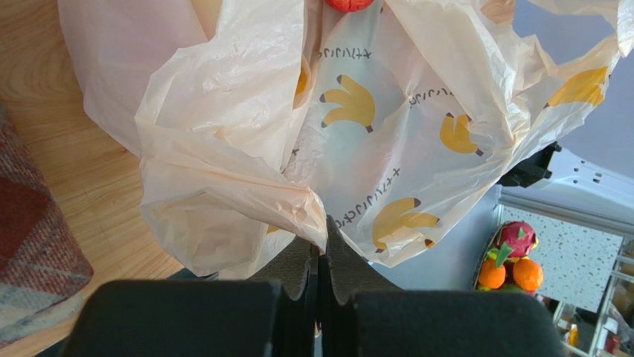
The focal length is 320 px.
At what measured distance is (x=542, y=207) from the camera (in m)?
0.819

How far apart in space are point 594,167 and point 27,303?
2.156ft

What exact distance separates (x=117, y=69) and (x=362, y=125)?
0.614 ft

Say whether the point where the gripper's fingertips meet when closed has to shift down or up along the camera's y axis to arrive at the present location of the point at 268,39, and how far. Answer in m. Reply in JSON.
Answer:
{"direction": "up", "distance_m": 0.083}

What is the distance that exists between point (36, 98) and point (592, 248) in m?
2.678

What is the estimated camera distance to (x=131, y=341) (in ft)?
0.099

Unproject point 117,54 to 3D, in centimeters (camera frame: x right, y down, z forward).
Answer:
(-11.3, -7.0, 17.5)

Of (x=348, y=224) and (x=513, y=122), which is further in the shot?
(x=348, y=224)

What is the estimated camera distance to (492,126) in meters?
0.213

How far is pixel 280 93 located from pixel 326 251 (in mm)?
85

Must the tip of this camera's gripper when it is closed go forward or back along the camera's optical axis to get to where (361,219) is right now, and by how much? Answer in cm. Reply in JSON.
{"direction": "forward", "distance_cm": 11.0}

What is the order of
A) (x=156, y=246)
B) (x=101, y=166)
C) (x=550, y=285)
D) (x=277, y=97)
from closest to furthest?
(x=277, y=97), (x=101, y=166), (x=156, y=246), (x=550, y=285)

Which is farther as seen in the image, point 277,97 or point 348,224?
point 348,224

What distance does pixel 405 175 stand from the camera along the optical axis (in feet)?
0.841

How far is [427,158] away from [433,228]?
0.178 feet

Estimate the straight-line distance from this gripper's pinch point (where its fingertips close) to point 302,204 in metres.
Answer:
0.044

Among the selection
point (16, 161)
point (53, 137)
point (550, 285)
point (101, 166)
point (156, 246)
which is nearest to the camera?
point (16, 161)

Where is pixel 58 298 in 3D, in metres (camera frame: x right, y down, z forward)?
(-0.153, 0.068, 0.185)

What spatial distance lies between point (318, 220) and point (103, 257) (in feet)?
0.677

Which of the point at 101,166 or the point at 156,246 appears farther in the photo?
the point at 156,246

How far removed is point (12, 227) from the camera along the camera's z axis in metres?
0.172

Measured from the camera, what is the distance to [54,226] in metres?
0.186

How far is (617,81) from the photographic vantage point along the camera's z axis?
638 millimetres

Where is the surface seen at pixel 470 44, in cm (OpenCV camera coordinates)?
(9.7, -8.9, 20.8)

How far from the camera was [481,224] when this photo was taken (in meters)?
0.826

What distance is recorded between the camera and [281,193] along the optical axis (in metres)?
0.108

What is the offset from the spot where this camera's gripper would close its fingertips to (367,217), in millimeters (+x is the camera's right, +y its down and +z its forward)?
(38, 11, 109)
